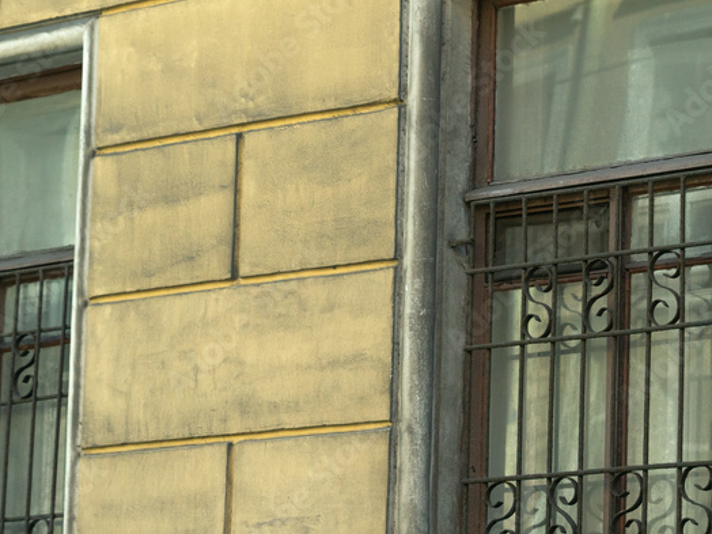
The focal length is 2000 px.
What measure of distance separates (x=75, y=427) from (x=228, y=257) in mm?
940

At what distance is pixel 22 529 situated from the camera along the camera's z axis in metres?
8.21

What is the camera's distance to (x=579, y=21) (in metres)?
7.45

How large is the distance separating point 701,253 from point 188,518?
2162 millimetres

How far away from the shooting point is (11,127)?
876 centimetres

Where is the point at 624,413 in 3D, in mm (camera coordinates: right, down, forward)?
(942, 515, 7015)

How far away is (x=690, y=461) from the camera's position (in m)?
6.84

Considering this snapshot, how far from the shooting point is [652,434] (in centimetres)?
697

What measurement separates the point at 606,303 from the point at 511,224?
527 mm

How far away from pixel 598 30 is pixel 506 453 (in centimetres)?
159

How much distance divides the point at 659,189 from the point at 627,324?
49cm

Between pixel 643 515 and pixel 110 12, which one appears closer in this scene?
pixel 643 515

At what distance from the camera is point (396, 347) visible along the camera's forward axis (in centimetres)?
723

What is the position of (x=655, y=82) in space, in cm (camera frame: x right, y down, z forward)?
(108, -67, 722)

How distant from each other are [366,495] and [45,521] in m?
1.64

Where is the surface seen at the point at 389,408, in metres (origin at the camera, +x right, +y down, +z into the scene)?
(0.12, 0.51, 7.18)

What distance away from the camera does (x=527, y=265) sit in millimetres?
7238

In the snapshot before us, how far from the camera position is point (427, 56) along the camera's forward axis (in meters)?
7.45

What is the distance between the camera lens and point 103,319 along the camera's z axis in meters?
7.95
